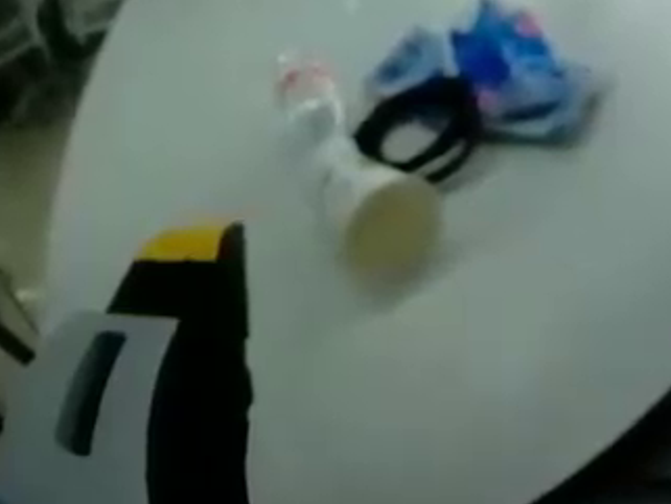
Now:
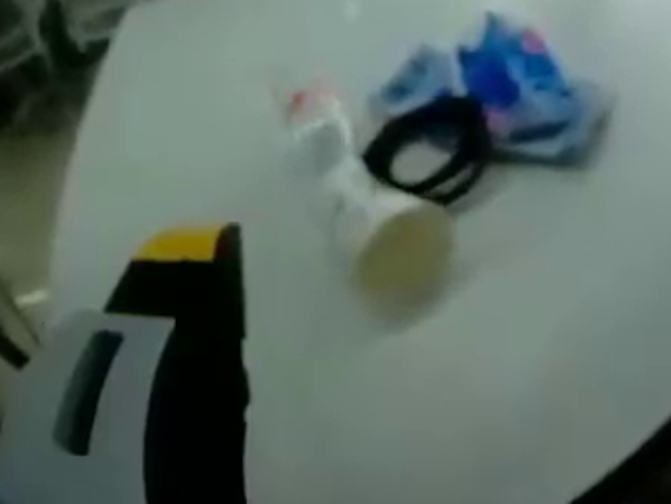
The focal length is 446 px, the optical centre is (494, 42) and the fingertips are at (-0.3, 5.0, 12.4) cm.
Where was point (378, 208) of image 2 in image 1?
[364, 182]
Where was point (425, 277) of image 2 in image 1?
[412, 253]
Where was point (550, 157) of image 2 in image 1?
[540, 137]
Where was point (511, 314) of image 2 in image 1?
[499, 293]
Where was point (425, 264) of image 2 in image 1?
[412, 241]
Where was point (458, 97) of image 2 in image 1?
[450, 77]
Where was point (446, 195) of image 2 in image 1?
[435, 173]
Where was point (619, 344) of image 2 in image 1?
[609, 325]
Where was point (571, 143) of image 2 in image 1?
[562, 122]
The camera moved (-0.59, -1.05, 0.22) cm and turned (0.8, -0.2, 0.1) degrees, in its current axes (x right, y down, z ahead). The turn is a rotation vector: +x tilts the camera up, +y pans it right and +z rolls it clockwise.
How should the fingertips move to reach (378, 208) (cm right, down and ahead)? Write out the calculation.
Match in image 1: (364, 182)
Lens distortion: too large to triangulate
Estimated depth ≈ 23.1 cm
Right of the camera ≈ -6.5 cm
Down from the camera ≈ 9.3 cm
From the fingertips = (right, down, depth) - fingertips = (-6.5, 9.3, 23.1) - (-0.3, 5.0, 12.4) = (-6.2, 4.3, 10.7) cm
Between the fingers? no
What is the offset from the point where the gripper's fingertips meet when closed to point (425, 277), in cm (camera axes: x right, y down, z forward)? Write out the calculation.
Match in image 1: (412, 253)
Lens distortion: too large to triangulate
Estimated depth ≈ 24.7 cm
Right of the camera ≈ -4.3 cm
Down from the camera ≈ 14.6 cm
From the fingertips = (right, down, depth) - fingertips = (-4.3, 14.6, 24.7) - (-0.3, 5.0, 12.4) = (-4.0, 9.6, 12.3) cm
Between the fingers? no
